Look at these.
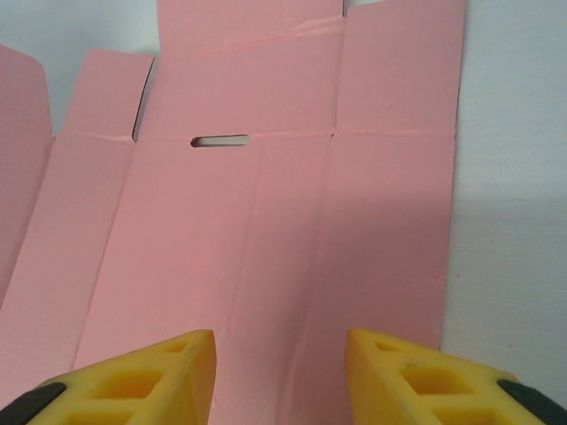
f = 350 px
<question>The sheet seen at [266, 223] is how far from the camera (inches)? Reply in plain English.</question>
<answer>From the lens, the sheet seen at [266, 223] is about 4.4 inches away.</answer>
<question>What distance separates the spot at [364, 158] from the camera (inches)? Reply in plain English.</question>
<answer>Looking through the camera, the spot at [364, 158] is about 4.1 inches away.</answer>
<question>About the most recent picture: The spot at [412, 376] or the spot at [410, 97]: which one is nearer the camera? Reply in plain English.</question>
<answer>Looking at the spot at [412, 376] and the spot at [410, 97], the camera sits closer to the spot at [412, 376].</answer>
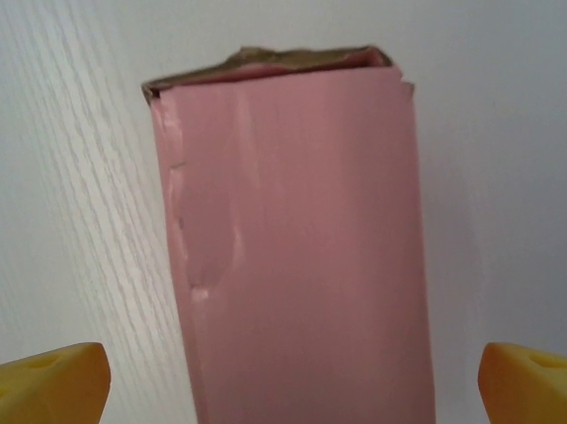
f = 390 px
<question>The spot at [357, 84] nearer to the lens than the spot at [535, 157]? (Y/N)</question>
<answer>Y</answer>
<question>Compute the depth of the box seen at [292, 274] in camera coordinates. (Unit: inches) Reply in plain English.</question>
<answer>Relative to the camera, the box seen at [292, 274] sits at a depth of 2.6 inches.</answer>
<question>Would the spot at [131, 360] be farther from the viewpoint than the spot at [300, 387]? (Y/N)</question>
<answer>Y</answer>
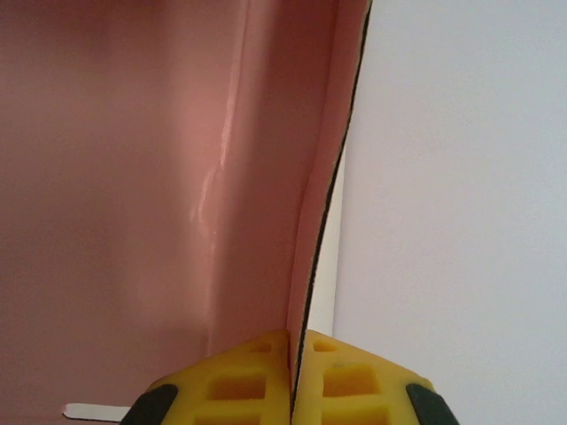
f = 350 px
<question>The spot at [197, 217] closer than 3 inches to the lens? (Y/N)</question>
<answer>N</answer>
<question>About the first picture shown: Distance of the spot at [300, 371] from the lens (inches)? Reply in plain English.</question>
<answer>The distance between the lens and the spot at [300, 371] is 3.8 inches.</answer>
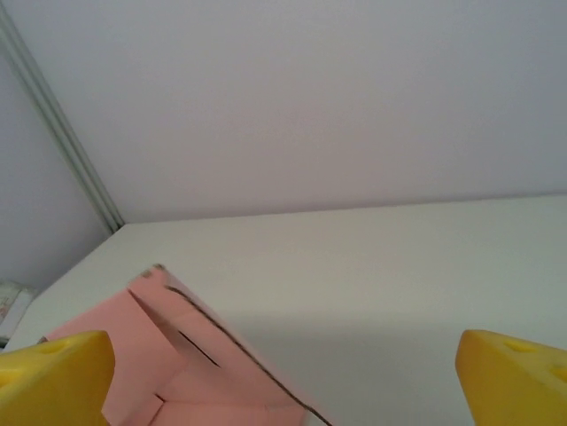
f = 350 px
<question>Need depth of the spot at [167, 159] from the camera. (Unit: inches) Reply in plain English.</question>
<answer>From where the picture was taken, the spot at [167, 159] is about 29.7 inches away.</answer>
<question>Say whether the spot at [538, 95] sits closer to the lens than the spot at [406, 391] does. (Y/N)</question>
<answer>N</answer>
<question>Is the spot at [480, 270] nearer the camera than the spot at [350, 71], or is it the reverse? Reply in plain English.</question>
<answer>In this photo, of the spot at [480, 270] and the spot at [350, 71], the one closer to the camera is the spot at [480, 270].</answer>
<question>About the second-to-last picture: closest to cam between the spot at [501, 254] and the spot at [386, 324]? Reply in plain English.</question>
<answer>The spot at [501, 254] and the spot at [386, 324] differ in depth, and the closer of them is the spot at [501, 254].</answer>
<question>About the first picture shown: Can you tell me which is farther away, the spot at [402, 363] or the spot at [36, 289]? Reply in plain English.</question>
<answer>Of the two, the spot at [402, 363] and the spot at [36, 289], the farther is the spot at [36, 289].</answer>
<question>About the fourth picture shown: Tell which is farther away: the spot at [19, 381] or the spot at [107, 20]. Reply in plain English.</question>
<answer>For the spot at [19, 381] versus the spot at [107, 20], the deeper object is the spot at [107, 20].</answer>
